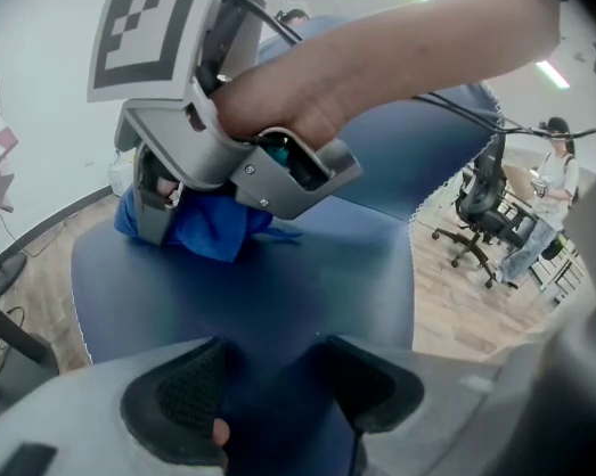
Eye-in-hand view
- cloth in frame: true
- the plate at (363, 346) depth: not in frame
- the spot at pixel (262, 227) to the spot at pixel (129, 264) dist: 5 inches
- seat position in the image: (288, 298)
